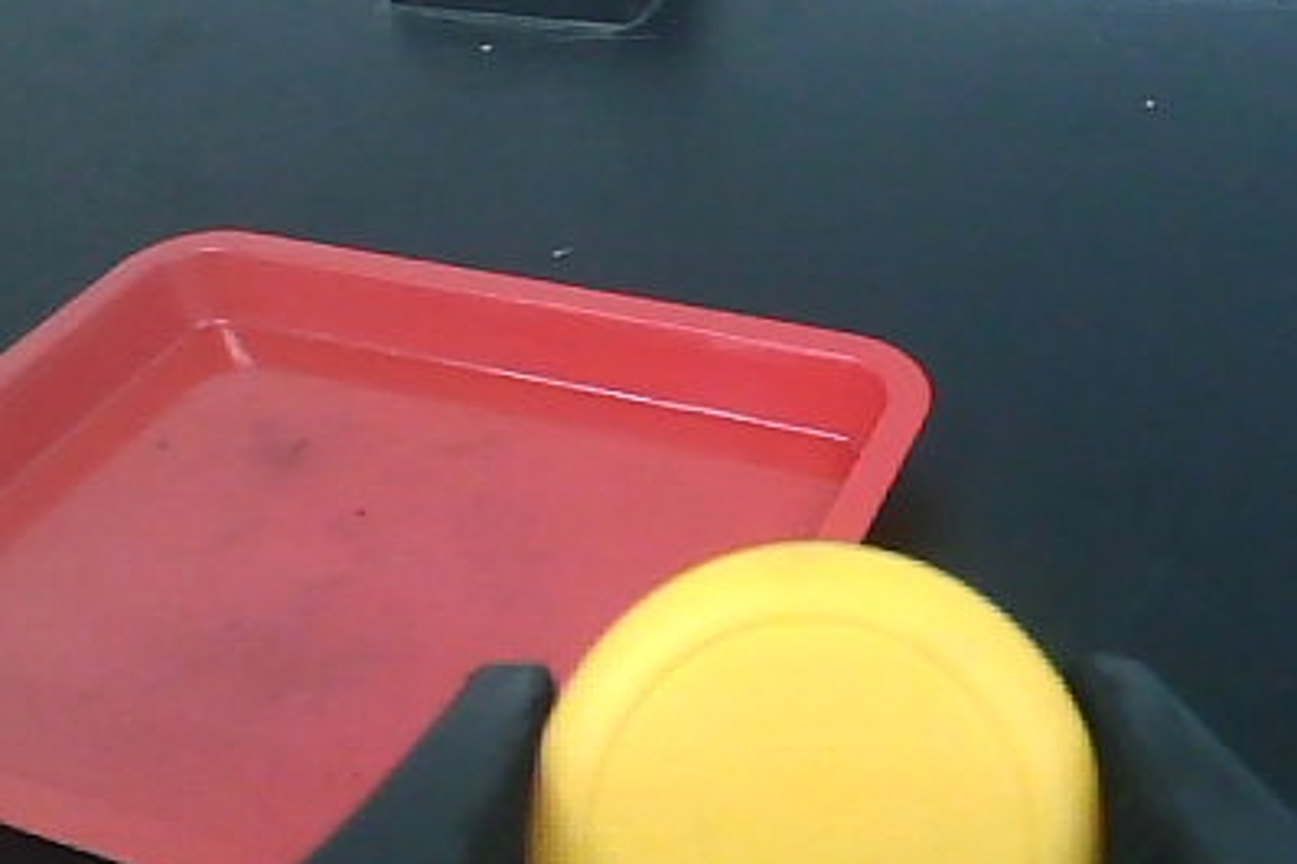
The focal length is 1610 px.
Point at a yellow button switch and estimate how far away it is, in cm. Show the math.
Location: (819, 800)
Opposite edges: (532, 854), (1096, 854)
Size in the image = 1096 − 532 = 564 px
Real size ≈ 3.5 cm
Depth = focal length × real size / size in the image = 1610 × 3.5 / 564 = 10.0 cm
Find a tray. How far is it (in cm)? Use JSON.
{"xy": [138, 611], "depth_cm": 51.5}
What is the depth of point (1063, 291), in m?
0.634
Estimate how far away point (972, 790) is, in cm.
9.9
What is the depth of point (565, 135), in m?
0.769
